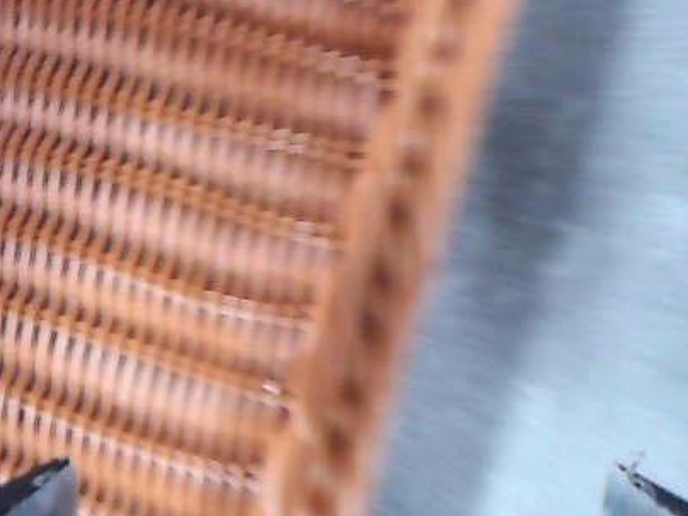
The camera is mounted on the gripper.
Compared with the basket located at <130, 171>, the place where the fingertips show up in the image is lower.
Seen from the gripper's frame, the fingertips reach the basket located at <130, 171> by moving 0.062m left, 0.037m up and 0.096m forward.
